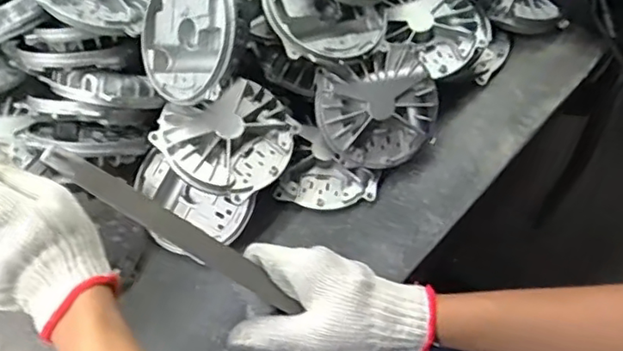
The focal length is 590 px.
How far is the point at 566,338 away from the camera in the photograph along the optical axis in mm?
443

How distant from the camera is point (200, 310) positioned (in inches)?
20.31

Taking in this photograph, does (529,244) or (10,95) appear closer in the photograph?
(10,95)

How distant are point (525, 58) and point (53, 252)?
19.23 inches

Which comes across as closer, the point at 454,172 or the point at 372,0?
the point at 372,0

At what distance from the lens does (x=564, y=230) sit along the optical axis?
1.41 m

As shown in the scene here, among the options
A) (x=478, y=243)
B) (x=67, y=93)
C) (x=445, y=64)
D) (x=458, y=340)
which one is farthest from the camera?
(x=478, y=243)

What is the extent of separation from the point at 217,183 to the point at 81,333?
0.15m

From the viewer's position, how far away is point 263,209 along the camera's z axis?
545 millimetres

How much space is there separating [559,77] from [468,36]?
128 mm

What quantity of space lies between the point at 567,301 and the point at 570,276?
114.3cm

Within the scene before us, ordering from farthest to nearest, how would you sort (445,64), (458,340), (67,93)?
(445,64) → (67,93) → (458,340)

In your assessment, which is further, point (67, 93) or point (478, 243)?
point (478, 243)

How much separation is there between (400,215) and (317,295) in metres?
0.14

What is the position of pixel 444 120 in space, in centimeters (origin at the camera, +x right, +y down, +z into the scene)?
(13.2, -5.5, 58.9)

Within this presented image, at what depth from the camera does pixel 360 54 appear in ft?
1.64

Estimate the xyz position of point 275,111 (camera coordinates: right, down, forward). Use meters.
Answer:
(-0.031, -0.055, 0.508)

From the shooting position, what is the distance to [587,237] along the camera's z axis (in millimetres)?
1423

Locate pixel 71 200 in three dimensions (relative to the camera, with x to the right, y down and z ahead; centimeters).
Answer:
(-18.6, 2.0, 45.6)

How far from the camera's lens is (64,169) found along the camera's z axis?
1.313 feet

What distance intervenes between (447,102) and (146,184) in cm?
30.4

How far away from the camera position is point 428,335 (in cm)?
44.6

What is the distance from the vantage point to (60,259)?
0.43 meters
